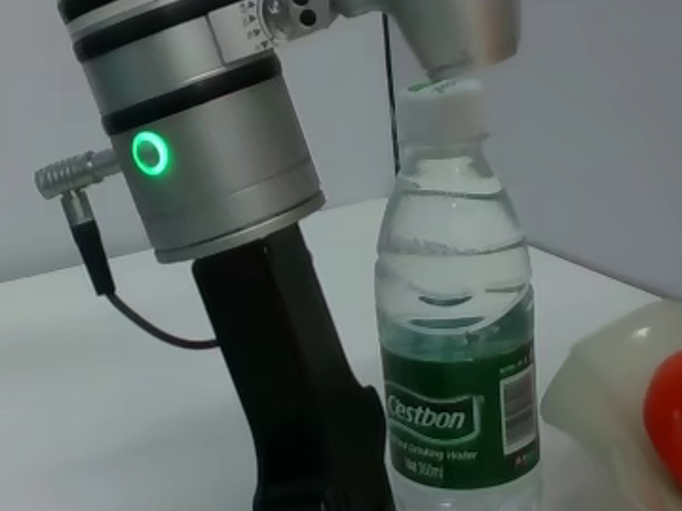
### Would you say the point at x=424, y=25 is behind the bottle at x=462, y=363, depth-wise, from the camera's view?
no

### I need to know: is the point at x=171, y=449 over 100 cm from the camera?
no

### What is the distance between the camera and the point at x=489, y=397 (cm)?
43.1 cm

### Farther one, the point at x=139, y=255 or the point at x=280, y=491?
the point at x=139, y=255

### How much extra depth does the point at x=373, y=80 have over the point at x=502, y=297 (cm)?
51.0 cm

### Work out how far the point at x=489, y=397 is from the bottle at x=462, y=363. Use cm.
1.7 cm

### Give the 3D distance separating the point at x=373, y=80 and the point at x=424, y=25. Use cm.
60.9 cm

